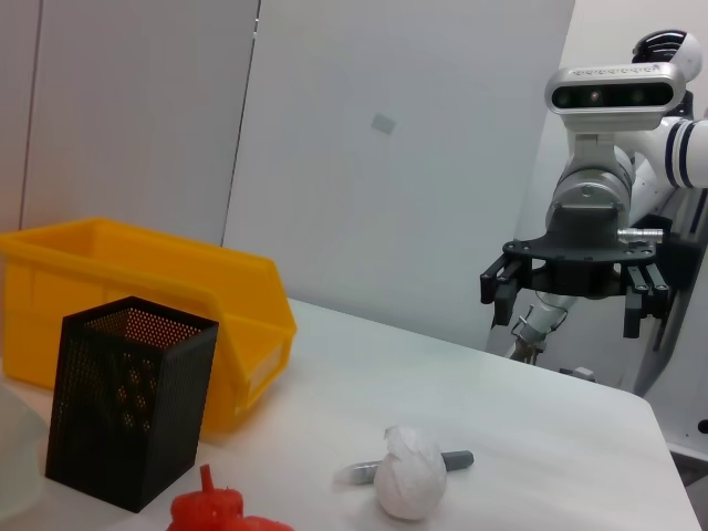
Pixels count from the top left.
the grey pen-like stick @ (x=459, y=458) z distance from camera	21.7 in
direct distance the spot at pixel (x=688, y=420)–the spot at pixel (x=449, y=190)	61.4 in
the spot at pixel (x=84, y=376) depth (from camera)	16.3 in
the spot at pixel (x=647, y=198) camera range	71.4 in
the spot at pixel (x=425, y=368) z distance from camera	30.4 in
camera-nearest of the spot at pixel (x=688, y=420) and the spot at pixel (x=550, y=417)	the spot at pixel (x=550, y=417)
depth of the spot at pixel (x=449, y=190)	35.2 in
